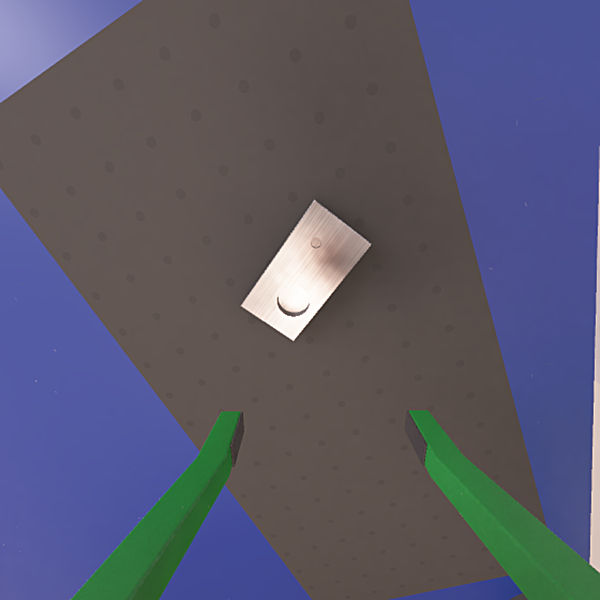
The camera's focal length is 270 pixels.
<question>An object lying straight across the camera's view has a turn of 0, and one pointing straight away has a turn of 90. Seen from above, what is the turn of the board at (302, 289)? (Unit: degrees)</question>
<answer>54</answer>
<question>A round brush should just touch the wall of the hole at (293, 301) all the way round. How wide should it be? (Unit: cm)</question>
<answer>2.3</answer>
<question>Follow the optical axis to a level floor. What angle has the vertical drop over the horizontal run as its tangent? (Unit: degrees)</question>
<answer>70</answer>
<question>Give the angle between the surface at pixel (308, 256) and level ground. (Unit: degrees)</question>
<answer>0</answer>
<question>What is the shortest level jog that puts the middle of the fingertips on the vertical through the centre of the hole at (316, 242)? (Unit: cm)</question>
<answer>7.2</answer>
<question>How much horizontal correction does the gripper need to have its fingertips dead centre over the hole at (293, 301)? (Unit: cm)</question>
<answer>3.7</answer>
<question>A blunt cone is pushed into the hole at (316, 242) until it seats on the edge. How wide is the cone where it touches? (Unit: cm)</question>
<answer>0.7</answer>
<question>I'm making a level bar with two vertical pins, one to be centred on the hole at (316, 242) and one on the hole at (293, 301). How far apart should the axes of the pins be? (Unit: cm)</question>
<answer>4.4</answer>
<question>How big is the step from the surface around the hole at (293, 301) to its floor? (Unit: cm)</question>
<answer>0.9</answer>
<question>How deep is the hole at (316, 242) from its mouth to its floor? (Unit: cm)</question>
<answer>0.4</answer>
